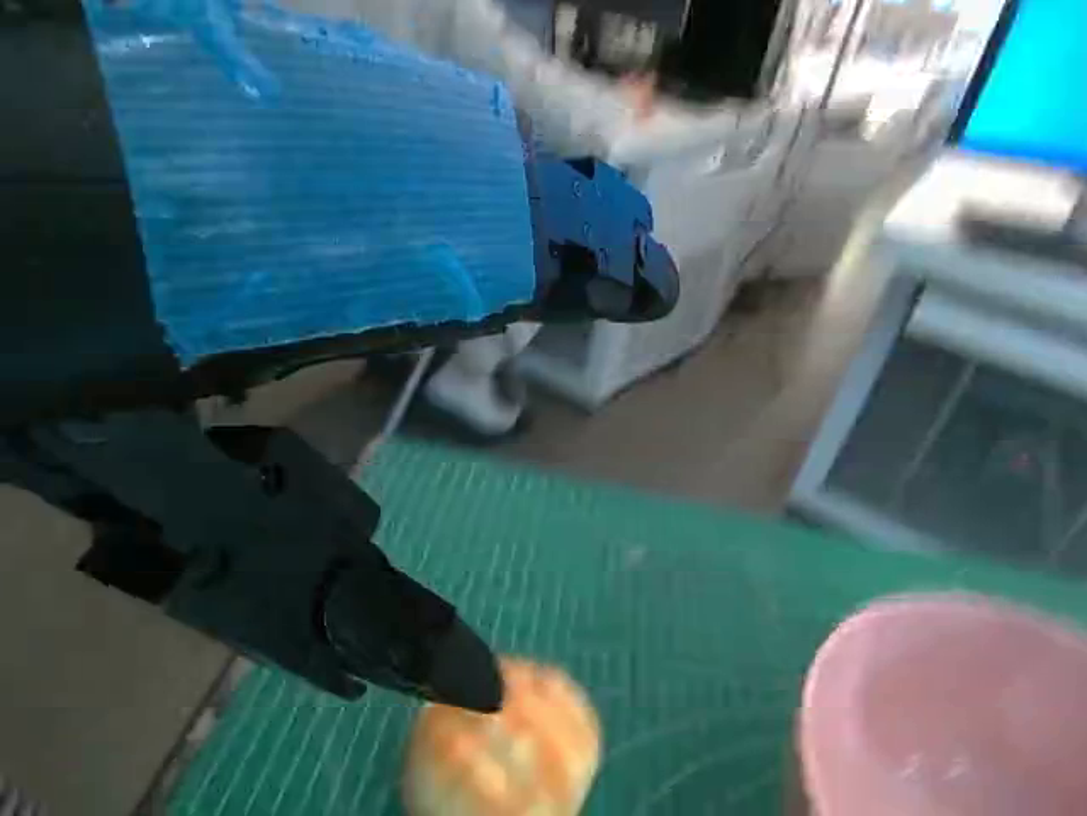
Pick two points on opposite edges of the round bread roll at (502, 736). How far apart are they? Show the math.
Real size: about 6.8 cm
Edges: (411, 736), (600, 736)
Size in pixels = 600 - 411 = 189 px
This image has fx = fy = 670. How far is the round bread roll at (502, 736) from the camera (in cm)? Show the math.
Distance = focal length * real size / size in pixels = 670 * 6.8 / 189 = 24.1 cm
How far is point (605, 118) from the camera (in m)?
1.076
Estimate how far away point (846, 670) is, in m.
0.261
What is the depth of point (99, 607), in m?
0.976
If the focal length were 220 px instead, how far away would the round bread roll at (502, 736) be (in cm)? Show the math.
Distance = focal length * real size / size in pixels = 220 * 6.8 / 189 = 7.9 cm
